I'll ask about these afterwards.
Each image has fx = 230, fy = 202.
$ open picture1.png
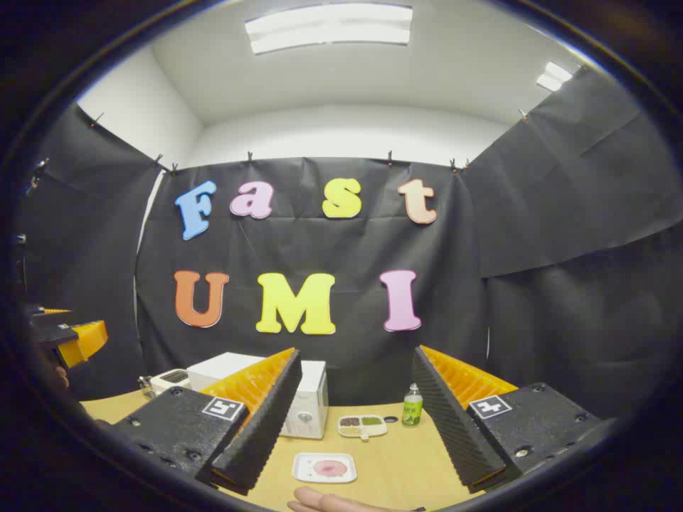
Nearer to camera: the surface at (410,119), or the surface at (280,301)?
The surface at (280,301)
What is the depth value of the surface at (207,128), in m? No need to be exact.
Approximately 1.7 meters
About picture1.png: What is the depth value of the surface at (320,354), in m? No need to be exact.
Approximately 0.9 meters
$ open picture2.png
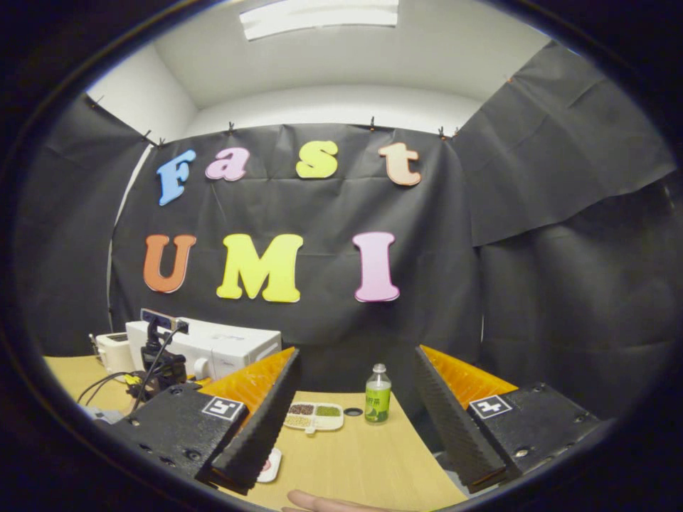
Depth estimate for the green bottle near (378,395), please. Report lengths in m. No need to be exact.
Approximately 0.4 meters
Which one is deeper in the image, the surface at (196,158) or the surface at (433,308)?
The surface at (196,158)
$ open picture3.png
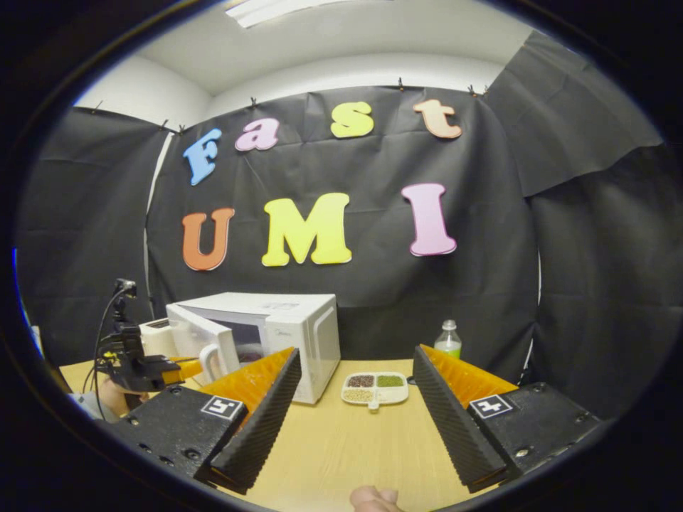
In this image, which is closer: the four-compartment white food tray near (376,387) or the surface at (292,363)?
The surface at (292,363)
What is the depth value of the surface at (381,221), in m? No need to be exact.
Approximately 0.8 meters
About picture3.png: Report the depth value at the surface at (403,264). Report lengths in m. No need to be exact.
Approximately 0.7 meters
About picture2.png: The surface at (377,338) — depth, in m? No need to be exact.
Approximately 0.7 meters
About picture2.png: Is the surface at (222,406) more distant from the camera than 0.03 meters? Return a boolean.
True
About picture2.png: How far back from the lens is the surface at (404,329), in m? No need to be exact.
Approximately 0.8 meters
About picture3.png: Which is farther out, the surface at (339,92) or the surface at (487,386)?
The surface at (339,92)
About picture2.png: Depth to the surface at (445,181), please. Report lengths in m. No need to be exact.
Approximately 0.9 meters
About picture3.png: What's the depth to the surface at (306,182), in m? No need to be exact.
Approximately 0.8 meters
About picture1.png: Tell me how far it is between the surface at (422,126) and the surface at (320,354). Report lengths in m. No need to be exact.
Approximately 2.1 meters
